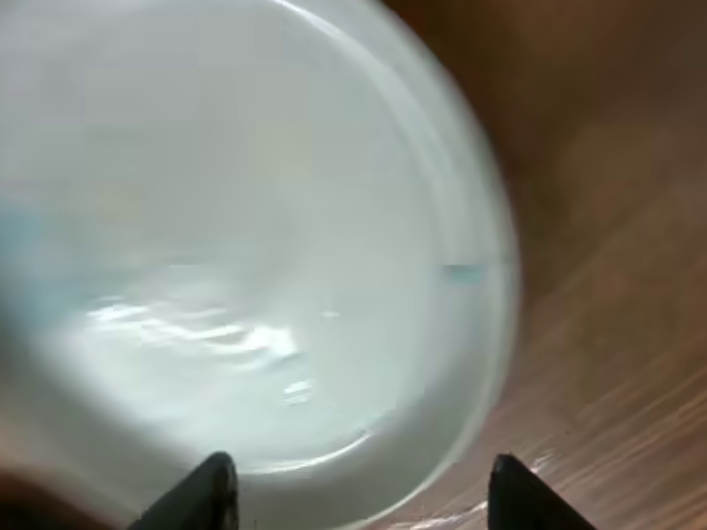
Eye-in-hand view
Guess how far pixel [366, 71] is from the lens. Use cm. Looks like 14.6 cm.
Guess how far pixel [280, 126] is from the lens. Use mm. Roughly 157 mm.
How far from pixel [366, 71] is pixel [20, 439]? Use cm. approx 19.8 cm
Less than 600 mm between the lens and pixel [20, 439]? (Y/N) Y
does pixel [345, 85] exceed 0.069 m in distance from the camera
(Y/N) Y
